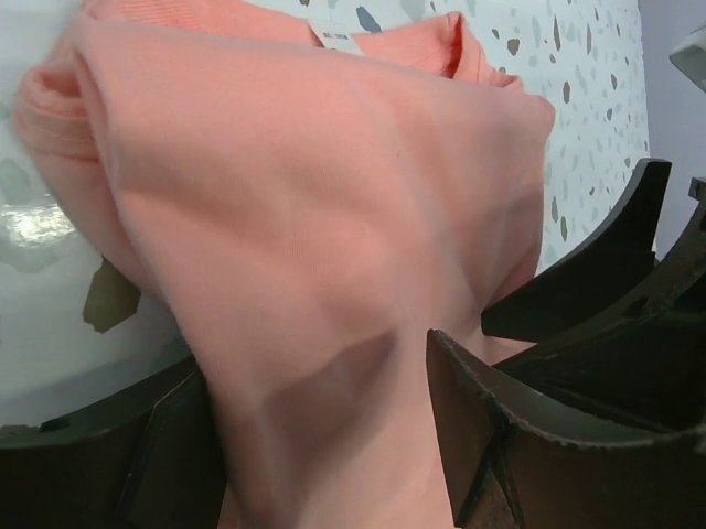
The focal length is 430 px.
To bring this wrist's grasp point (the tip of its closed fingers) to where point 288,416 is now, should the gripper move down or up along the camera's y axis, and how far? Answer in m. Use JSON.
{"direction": "down", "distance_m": 0.021}

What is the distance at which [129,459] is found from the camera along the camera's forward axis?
0.228 feet

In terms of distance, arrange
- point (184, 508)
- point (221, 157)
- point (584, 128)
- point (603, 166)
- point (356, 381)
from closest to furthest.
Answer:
1. point (184, 508)
2. point (221, 157)
3. point (356, 381)
4. point (584, 128)
5. point (603, 166)

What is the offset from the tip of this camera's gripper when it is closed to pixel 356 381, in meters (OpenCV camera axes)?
(0.007, 0.015, 0.001)

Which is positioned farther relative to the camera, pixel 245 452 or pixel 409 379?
pixel 409 379

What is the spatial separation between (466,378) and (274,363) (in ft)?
0.19

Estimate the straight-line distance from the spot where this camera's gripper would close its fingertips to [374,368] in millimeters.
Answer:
18

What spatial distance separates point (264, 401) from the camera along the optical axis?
0.12 m

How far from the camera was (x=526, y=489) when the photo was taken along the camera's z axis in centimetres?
6.4

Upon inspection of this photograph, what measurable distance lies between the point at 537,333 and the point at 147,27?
22.3 cm

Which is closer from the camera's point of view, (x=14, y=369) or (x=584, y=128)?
(x=14, y=369)

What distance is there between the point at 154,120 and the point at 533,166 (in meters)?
0.20

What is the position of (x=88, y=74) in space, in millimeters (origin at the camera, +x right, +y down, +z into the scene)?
(-64, -46, 100)

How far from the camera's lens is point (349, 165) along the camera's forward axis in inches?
5.61

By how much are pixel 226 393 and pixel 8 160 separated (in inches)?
3.21

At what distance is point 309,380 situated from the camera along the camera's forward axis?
0.445ft

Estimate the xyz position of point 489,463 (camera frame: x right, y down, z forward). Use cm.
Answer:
(2.5, 3.7, 8.1)

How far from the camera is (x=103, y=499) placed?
0.205 ft

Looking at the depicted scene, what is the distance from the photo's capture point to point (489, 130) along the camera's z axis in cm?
20.0

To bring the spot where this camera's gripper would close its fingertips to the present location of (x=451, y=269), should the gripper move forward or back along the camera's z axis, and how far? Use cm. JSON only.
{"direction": "forward", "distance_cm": 5.4}

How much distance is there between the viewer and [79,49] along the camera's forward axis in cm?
9.8

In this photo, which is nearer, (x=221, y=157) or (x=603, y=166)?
(x=221, y=157)

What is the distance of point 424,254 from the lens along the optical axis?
0.592 ft

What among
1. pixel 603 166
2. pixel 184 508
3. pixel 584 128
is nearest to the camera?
pixel 184 508

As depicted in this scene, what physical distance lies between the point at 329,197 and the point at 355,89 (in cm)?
4.1

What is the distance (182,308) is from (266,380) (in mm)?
33

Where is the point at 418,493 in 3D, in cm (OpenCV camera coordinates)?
(2.4, 9.4, 17.9)
